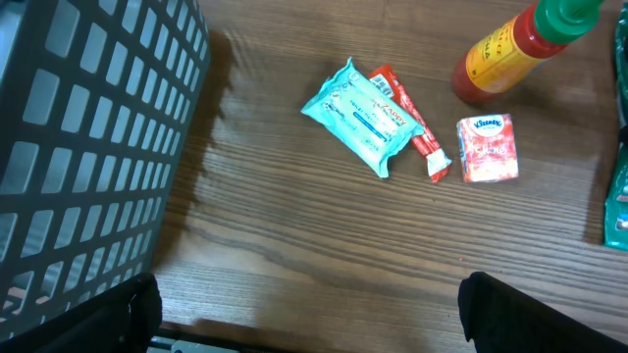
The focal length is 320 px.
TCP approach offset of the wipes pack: 28.6 cm
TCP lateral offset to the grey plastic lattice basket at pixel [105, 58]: 12.6 cm left
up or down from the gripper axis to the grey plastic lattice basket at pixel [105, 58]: up
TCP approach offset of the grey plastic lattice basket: 13.1 cm
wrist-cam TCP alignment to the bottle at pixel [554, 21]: 17.8 cm right; 7.3 cm up
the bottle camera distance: 23.4 cm
